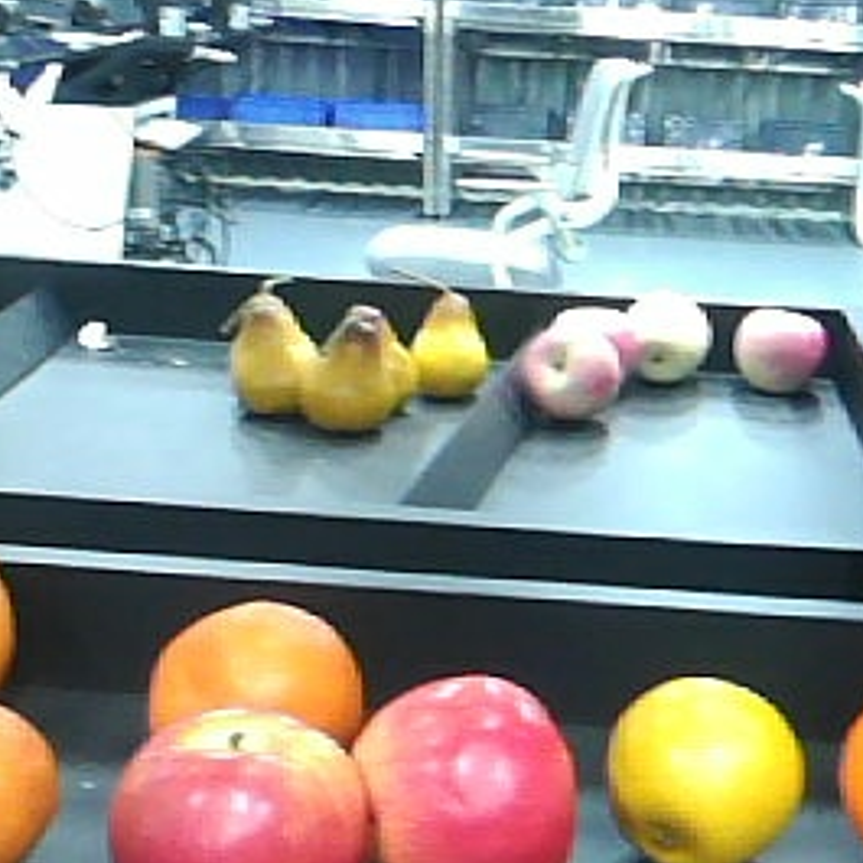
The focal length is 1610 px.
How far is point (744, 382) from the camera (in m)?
1.576
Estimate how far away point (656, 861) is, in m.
0.696
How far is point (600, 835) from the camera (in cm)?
73.7
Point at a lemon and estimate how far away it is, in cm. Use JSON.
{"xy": [708, 760], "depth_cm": 66.4}
